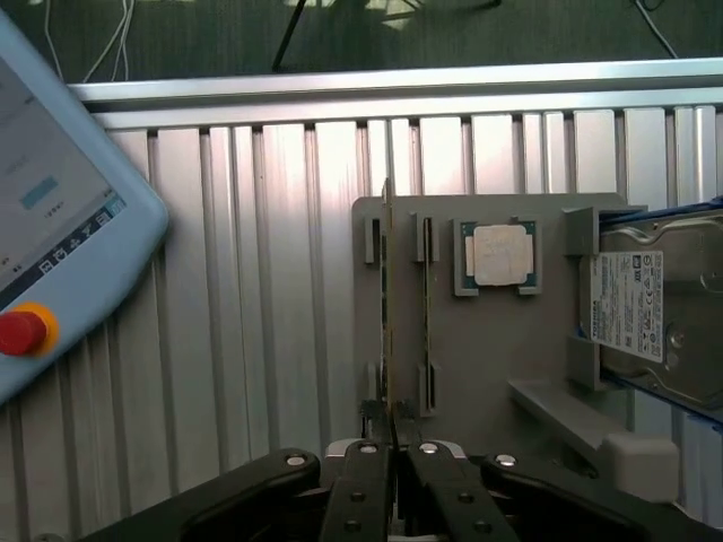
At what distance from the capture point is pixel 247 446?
33.9cm

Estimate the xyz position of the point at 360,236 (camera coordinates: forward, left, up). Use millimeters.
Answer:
(330, 0, 30)

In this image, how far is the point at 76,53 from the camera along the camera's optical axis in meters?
1.167

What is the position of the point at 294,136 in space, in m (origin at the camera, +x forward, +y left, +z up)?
(0.337, 0.050, 0.107)

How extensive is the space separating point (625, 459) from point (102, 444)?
348 mm

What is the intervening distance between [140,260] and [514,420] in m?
0.297

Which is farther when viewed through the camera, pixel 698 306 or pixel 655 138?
pixel 655 138

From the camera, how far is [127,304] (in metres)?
0.334

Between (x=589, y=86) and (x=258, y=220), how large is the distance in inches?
10.87

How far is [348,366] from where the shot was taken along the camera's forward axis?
1.111 feet

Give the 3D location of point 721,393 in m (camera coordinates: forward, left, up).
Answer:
(0.203, -0.166, -0.054)

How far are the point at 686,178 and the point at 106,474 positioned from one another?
0.501m

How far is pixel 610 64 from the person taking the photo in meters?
0.338

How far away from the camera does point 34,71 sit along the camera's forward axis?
300mm

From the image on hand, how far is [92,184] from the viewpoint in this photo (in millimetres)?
302

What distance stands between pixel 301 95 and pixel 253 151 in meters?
0.056

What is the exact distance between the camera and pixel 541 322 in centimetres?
33.4

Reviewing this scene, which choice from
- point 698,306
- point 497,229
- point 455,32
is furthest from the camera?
point 455,32

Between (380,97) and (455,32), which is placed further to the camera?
(455,32)

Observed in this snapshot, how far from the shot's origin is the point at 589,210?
0.975 feet

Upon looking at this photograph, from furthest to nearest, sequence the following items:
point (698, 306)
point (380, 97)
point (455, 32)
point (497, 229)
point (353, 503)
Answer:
point (455, 32) → point (380, 97) → point (497, 229) → point (698, 306) → point (353, 503)

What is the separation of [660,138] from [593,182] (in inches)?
2.48
